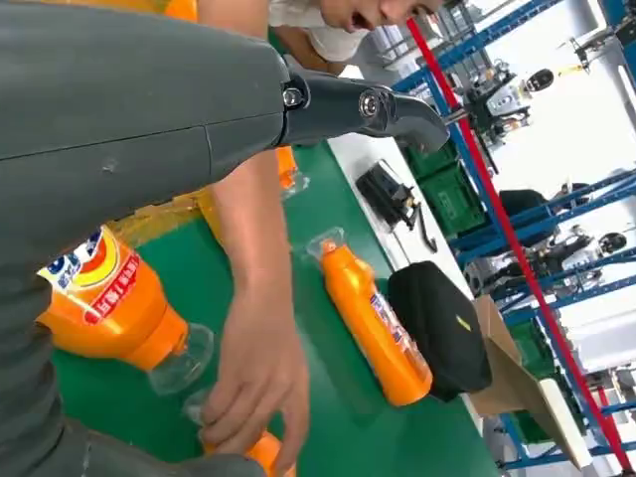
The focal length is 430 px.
Distance of pixel <151, 216> from the lens?
A. 61mm
B. 118mm
C. 228mm
D. 438mm
Answer: D. 438mm
Camera-to-pixel <76, 331> range?
A. 474mm
B. 297mm
Answer: B. 297mm
Compared with pixel <184, 383>, is pixel <85, 414> closer to the camera?
A. No
B. Yes
Answer: B. Yes
Pixel <138, 346> and pixel <198, 440>: which of them is farther from the lens?
A. pixel <138, 346>
B. pixel <198, 440>
Answer: B. pixel <198, 440>
From the camera's point of view, is pixel <75, 337> more than 420mm away?
A. No
B. Yes
Answer: A. No
How far is pixel <76, 331> from pixel <198, 440>?
A. 154mm
B. 285mm
Answer: A. 154mm
